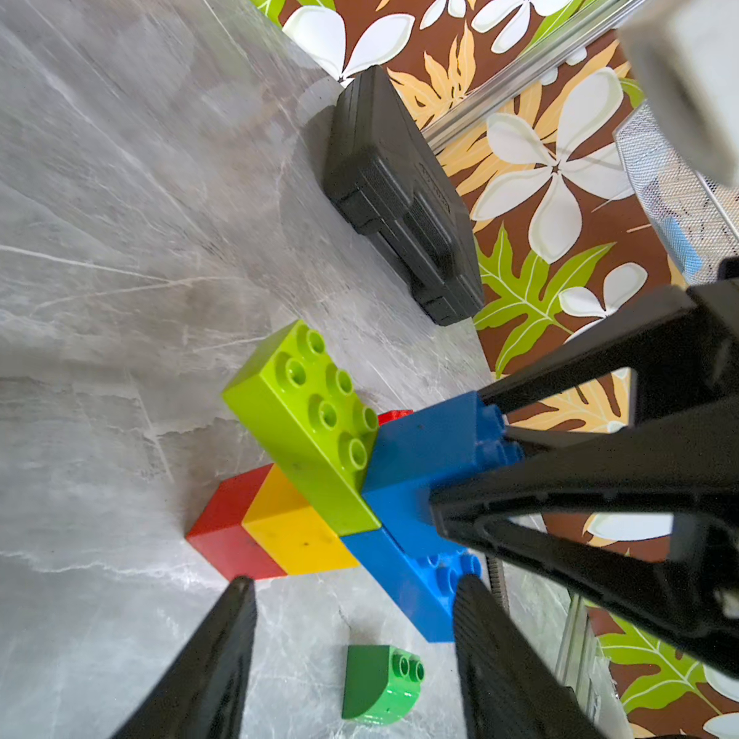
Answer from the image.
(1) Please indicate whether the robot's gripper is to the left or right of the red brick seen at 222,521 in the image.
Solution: right
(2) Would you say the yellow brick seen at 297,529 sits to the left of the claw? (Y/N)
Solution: Y
